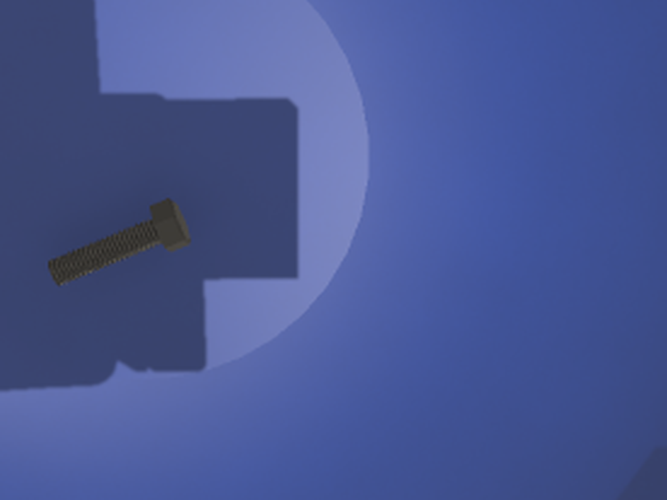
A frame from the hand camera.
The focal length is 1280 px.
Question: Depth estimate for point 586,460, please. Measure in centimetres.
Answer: Looking through the camera, point 586,460 is about 21.0 centimeters away.

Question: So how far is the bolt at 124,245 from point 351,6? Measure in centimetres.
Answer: A string stretched from the bolt at 124,245 to point 351,6 would measure 5.4 centimeters.

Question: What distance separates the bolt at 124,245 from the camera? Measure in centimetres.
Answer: The distance from the camera to the bolt at 124,245 comes out to 21.6 centimeters.

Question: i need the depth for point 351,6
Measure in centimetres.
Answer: The image puts point 351,6 at a depth of 21.1 centimeters.

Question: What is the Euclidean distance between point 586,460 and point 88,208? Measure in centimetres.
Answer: In the real scene, point 586,460 and point 88,208 are separated by 9.3 centimeters, point to point.

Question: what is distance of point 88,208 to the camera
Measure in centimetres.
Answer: Point 88,208 sits 22.0 centimeters from the camera.

